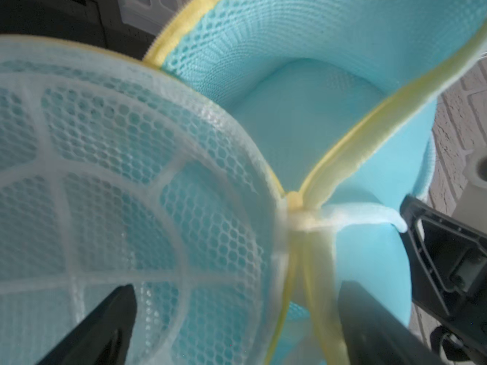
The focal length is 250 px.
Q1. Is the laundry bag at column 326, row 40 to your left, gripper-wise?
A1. no

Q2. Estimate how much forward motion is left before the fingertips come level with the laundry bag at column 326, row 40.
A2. 5.3 cm

